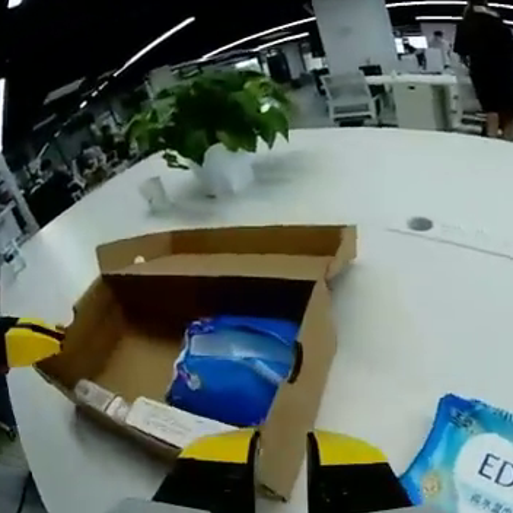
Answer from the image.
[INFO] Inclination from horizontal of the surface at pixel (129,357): 1°
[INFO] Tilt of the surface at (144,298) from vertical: 2°
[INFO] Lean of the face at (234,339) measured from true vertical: 88°
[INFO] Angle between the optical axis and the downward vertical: 58°
